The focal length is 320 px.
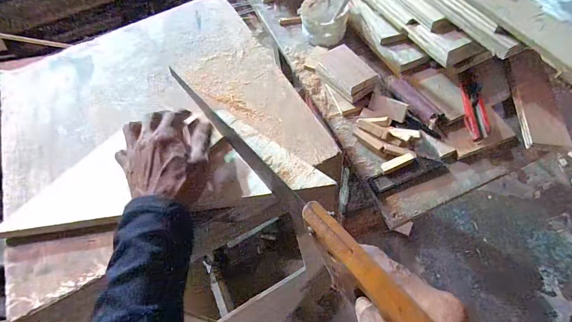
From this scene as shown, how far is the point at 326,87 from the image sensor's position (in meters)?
0.561

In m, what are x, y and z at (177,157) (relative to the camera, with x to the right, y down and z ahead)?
(-0.111, -0.004, 0.338)

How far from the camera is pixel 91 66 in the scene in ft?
1.793

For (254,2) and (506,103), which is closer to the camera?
(506,103)

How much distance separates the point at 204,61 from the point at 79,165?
23.1 cm

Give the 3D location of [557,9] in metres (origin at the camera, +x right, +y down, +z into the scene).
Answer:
(1.280, -0.714, 1.440)

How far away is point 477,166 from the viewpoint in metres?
0.463

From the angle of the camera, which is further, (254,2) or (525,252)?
(525,252)

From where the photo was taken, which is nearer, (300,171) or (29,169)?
(300,171)

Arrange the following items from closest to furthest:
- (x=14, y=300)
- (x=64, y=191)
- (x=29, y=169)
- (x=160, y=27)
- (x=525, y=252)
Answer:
(x=14, y=300)
(x=64, y=191)
(x=29, y=169)
(x=160, y=27)
(x=525, y=252)

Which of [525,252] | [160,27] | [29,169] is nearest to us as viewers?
[29,169]

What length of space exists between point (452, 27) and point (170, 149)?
43.6 centimetres

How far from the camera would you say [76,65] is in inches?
21.66

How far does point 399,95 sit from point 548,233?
1.203 m

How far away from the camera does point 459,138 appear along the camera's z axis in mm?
475

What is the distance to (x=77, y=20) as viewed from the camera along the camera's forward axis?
2310 mm

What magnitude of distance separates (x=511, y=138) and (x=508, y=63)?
0.380ft

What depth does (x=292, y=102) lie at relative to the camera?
45.8cm

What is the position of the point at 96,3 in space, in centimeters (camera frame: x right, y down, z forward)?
(-129.7, -108.9, 228.1)

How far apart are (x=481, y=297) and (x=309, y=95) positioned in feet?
3.745

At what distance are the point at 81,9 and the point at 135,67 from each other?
2281 millimetres

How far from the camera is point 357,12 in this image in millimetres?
598

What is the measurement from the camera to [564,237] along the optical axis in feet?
4.028
